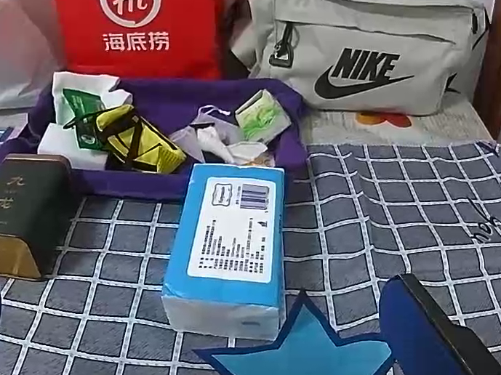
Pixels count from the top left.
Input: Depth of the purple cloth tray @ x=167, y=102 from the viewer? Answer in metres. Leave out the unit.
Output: 0.63
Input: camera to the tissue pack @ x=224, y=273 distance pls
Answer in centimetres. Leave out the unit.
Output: 33
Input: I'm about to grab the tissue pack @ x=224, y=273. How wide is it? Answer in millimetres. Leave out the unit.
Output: 87
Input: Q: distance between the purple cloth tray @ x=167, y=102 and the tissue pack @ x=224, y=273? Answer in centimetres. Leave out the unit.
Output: 35
